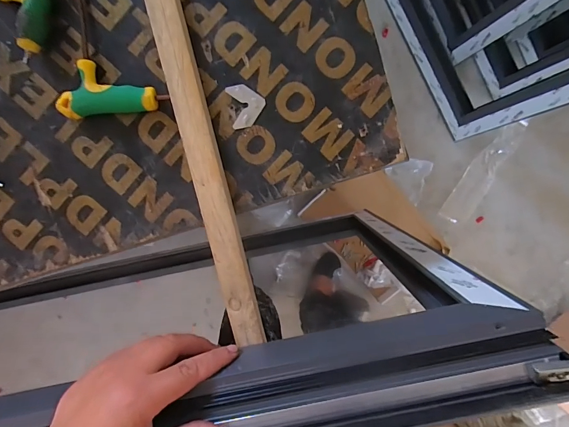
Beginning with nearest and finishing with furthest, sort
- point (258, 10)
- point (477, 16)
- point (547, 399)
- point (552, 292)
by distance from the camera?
point (547, 399) < point (258, 10) < point (477, 16) < point (552, 292)

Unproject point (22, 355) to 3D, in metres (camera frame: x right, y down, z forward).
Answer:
(-0.946, 0.513, 1.258)

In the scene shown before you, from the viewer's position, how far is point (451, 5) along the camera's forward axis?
3.438 ft

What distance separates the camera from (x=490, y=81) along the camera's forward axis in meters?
1.094

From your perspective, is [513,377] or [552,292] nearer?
[513,377]

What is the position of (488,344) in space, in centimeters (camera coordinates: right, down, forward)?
(16.4, 10.5, 27.1)

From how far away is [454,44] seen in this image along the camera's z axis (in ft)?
3.484

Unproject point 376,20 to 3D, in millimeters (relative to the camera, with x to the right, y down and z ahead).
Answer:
(288, -603, 1065)

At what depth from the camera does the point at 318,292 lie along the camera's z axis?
1.100 meters

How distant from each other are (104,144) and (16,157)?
82 mm

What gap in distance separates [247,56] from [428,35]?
96.6 centimetres

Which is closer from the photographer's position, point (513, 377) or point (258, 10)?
point (513, 377)

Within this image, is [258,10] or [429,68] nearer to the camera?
[258,10]

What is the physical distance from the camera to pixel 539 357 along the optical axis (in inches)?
10.61

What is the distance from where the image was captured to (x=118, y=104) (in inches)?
12.14

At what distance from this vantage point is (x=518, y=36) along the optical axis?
3.486ft

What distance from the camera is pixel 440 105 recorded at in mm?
1100

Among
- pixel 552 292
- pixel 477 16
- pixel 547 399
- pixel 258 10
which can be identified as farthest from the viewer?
pixel 552 292

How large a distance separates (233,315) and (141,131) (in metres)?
0.191

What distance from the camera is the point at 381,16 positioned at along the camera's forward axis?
106.2 centimetres

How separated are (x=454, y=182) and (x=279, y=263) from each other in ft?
2.129

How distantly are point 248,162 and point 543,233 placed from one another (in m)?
1.326

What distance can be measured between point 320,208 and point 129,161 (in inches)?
33.44
